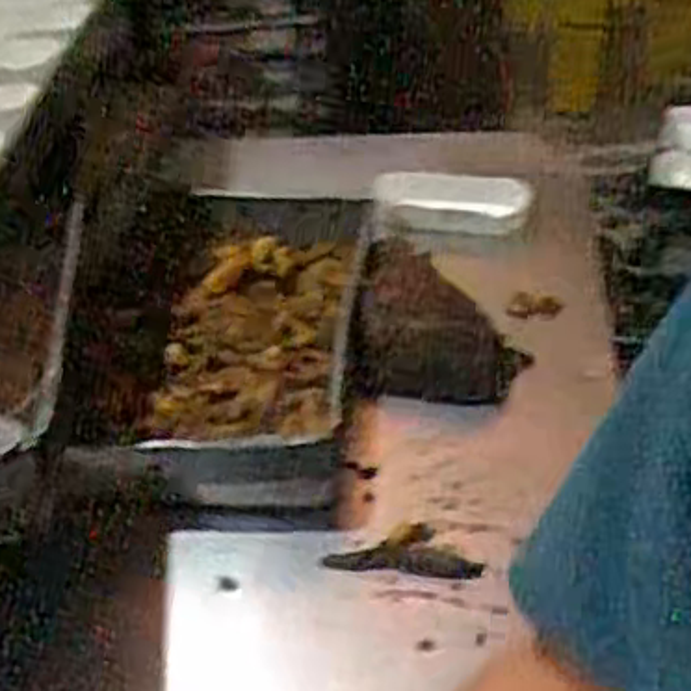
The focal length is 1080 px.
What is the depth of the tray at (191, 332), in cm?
89.8
